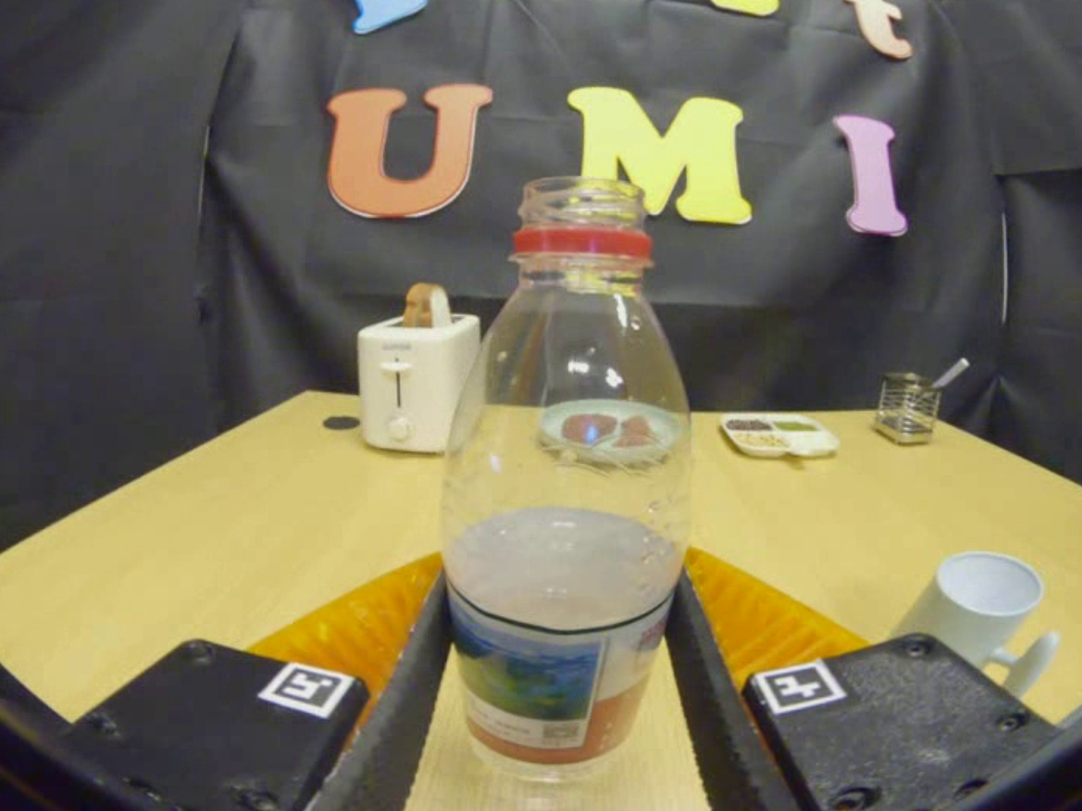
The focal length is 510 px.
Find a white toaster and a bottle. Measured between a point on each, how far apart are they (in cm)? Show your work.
White toaster: at (413, 358), depth ≈ 52.9 cm
Bottle: at (573, 444), depth ≈ 9.7 cm
Gap in the image plane ≈ 15.9 cm
Depth gap = 52.9 − 9.7 = 43.2 cm
Total distance = √(gap in the image plane² + depth gap²) = √(15.9² + 43.2²) = 46.0 cm
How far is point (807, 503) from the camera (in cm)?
46.8
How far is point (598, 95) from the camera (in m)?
0.790
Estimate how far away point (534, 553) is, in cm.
9.6
